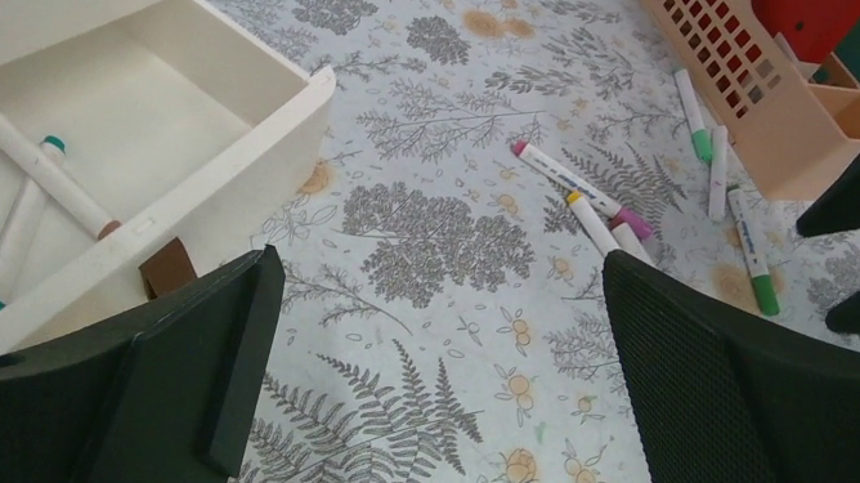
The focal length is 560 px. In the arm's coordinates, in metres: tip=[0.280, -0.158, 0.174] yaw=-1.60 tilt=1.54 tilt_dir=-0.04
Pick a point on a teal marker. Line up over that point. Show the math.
Teal marker: at (699, 135)
Spot straight below the gripper: (328, 422)
Offset right in the picture: about 0.312 m
Offset up in the picture: about 0.285 m
Picture right, in the arm's axes = (cos(yaw), sin(yaw)) = (cos(-1.60), sin(-1.60)) = (-0.029, -1.000)
Picture up, in the arm's axes = (-sin(yaw), cos(yaw)) = (1.000, -0.029)
Move = offset right * picture right + offset up * picture up = 0.312 * (-0.029, -1.000) + 0.285 * (1.000, -0.029) = (0.276, -0.320) m
Goal = tip + move = (0.280, -0.158) + (0.276, -0.320) = (0.556, -0.478) m
Distance to move = sqrt(0.276^2 + (-0.320)^2) = 0.423 m
Lined up to begin with (within 0.02 m)? 0.423 >= 0.02, so no
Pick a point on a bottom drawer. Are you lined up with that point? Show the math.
Bottom drawer: at (184, 115)
Spot straight below the gripper: (328, 422)
Offset right in the picture: about -0.114 m
Offset up in the picture: about 0.168 m
Picture right, in the arm's axes = (cos(yaw), sin(yaw)) = (cos(-1.60), sin(-1.60)) = (-0.029, -1.000)
Picture up, in the arm's axes = (-sin(yaw), cos(yaw)) = (1.000, -0.029)
Move = offset right * picture right + offset up * picture up = -0.114 * (-0.029, -1.000) + 0.168 * (1.000, -0.029) = (0.171, 0.109) m
Goal = tip + move = (0.280, -0.158) + (0.171, 0.109) = (0.451, -0.049) m
Distance to move = sqrt(0.171^2 + 0.109^2) = 0.203 m
Lined up (within 0.02 m)? 0.203 >= 0.02, so no
